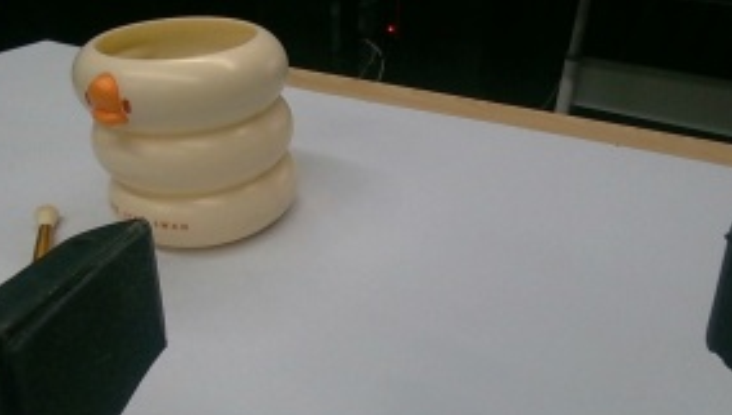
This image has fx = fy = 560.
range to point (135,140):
258 mm
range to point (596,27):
1527 mm
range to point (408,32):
1814 mm
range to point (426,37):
1761 mm
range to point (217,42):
315 mm
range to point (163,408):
211 mm
